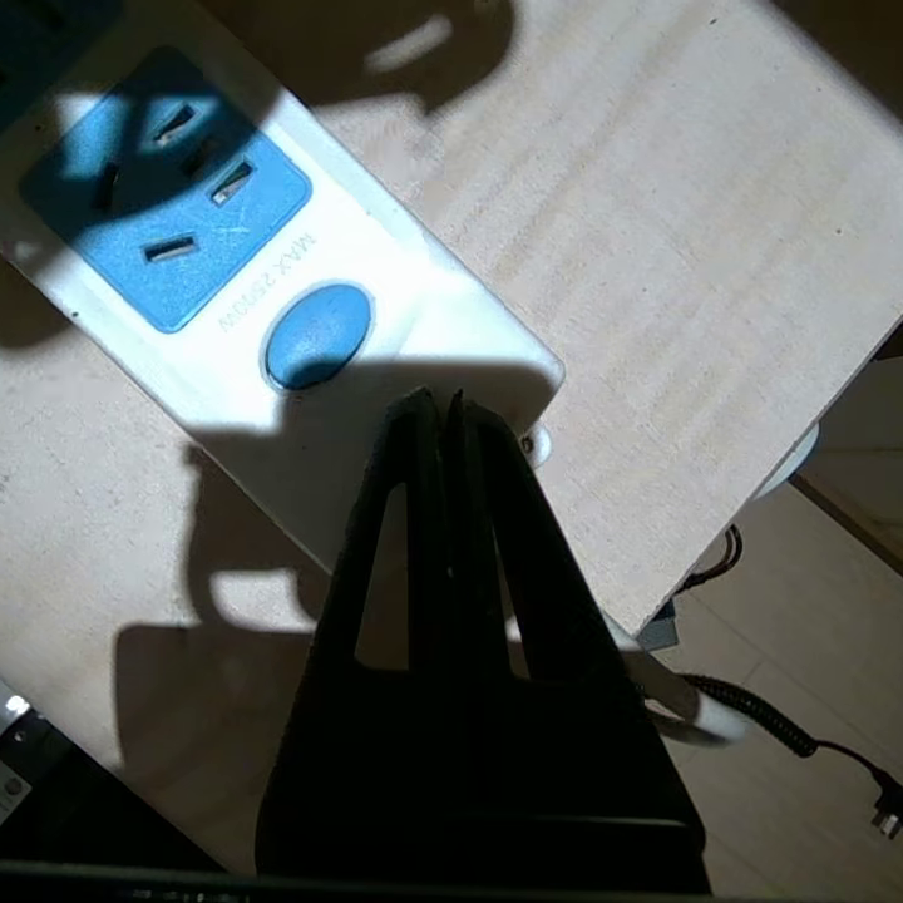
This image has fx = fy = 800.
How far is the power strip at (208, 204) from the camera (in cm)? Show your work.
True size: about 5.7 cm
Endpoints: (84, 332), (305, 106)
Size in pixels = sqrt((305 - 84)^2 + (332 - 106)^2) = 316 px
Distance from the camera = focal length * true size / size in pixels = 800 * 5.7 / 316 = 14.4 cm
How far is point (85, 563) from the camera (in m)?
0.170
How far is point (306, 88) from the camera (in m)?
0.172
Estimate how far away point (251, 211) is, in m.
0.141
